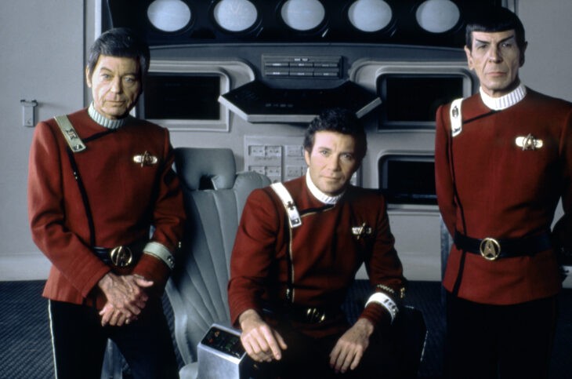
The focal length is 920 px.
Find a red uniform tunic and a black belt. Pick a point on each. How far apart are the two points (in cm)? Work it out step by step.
Red uniform tunic: pixel (504, 191), depth ≈ 270.1 cm
Black belt: pixel (503, 245), depth ≈ 269.7 cm
Difference in the image plane ≈ 15.9 cm
Depth difference = 270.1 - 269.7 = 0.4 cm
Total distance = sqrt(difference in the image plane^2 + depth difference^2) = sqrt(15.9^2 + 0.4^2) = 15.9 cm
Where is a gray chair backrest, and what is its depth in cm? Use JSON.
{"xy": [207, 242], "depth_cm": 296.1}
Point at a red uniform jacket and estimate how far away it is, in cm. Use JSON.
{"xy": [108, 202], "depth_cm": 270.3}
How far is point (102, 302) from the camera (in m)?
2.67
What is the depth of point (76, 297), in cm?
266.3
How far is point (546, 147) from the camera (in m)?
2.67
